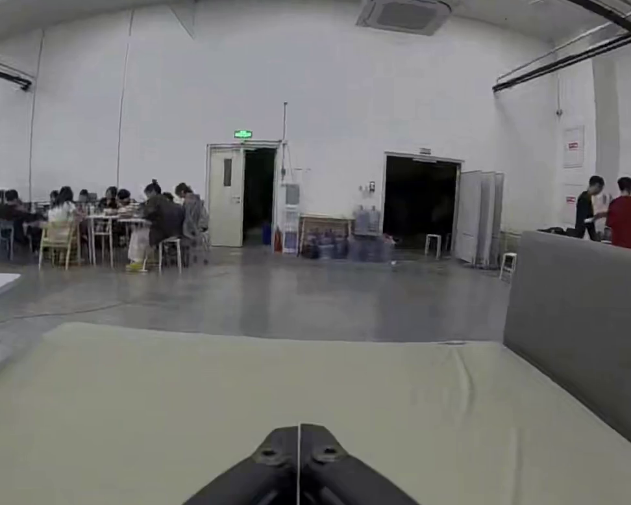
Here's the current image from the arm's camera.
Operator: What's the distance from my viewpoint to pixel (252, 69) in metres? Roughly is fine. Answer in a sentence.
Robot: The camera is separated from pixel (252, 69) by 6.7 meters.
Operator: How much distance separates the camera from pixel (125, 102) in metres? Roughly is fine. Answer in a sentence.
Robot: The depth at pixel (125, 102) is 6.6 meters.
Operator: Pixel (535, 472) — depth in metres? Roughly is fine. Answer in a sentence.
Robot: Looking through the camera, pixel (535, 472) is about 0.7 meters away.
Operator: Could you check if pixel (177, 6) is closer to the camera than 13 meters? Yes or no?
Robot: Yes
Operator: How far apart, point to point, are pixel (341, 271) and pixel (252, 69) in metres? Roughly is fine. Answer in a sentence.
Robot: Pixel (341, 271) and pixel (252, 69) sit about 4.4 meters from each other.
